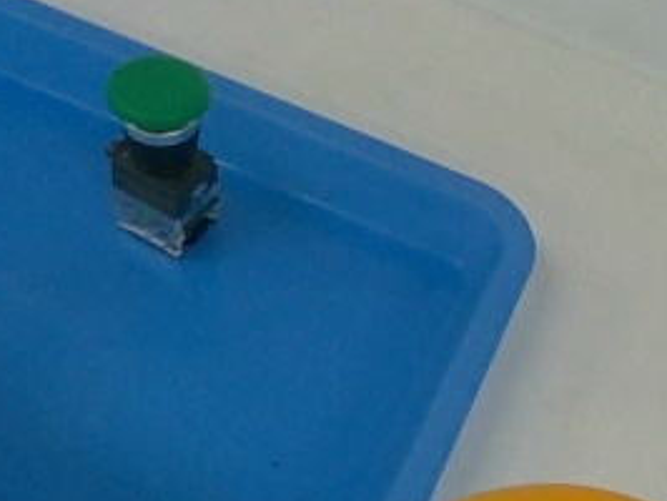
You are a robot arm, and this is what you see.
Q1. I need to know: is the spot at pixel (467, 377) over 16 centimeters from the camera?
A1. yes

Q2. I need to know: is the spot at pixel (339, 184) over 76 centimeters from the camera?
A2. no

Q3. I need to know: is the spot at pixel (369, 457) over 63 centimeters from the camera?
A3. no

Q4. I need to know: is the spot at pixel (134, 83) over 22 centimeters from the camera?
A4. yes

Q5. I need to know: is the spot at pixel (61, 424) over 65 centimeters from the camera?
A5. no

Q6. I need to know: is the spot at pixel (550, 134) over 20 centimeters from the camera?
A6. yes

